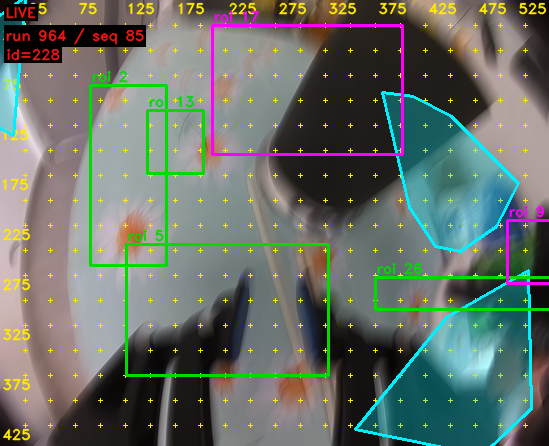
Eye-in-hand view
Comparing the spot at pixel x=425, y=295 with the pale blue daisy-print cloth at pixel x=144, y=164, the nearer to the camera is the pale blue daisy-print cloth at pixel x=144, y=164.
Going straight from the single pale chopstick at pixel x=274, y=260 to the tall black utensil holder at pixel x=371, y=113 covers 114 millimeters.
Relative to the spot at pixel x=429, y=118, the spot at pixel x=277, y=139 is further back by 91 millimeters.
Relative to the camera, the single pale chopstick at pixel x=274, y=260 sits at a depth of 152 millimeters.
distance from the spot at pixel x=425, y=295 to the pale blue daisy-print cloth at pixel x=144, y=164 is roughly 318 millimeters
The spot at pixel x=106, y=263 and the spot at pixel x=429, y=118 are 208 millimeters apart.
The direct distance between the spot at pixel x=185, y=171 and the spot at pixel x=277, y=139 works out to 78 millimeters.
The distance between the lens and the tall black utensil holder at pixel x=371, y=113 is 85 millimeters.
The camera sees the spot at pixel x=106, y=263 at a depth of 110 millimeters.
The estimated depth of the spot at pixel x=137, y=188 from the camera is 137 millimeters.
